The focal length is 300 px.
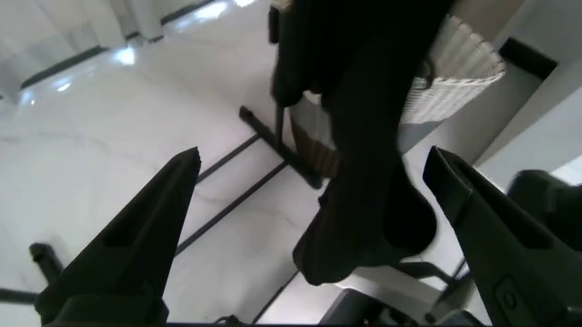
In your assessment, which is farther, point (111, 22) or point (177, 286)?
point (111, 22)

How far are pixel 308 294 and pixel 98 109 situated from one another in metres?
0.958

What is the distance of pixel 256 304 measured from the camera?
2.496 feet

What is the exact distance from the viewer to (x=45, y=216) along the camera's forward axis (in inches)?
32.71

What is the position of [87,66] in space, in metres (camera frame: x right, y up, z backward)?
(-0.770, 0.377, -1.113)

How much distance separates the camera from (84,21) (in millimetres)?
1061

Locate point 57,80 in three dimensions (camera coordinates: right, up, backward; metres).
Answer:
(-0.851, 0.312, -1.070)

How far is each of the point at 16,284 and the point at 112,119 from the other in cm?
54.0

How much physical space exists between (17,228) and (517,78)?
1.899m

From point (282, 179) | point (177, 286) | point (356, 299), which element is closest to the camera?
point (356, 299)

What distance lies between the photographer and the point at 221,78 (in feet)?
3.765

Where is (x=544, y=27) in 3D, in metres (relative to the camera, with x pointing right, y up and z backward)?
(1.046, 0.566, -1.201)

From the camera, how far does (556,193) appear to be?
397 mm

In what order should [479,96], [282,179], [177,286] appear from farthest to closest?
[479,96] > [282,179] > [177,286]

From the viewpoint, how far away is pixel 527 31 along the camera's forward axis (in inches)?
48.93

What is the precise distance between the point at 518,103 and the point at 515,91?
0.068 metres

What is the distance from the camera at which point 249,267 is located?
80.6 centimetres

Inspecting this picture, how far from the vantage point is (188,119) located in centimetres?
103.7

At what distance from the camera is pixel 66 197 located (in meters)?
0.862

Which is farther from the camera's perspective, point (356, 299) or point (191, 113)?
point (191, 113)

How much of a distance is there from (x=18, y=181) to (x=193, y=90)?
0.605 meters

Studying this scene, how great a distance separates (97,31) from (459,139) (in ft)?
4.627
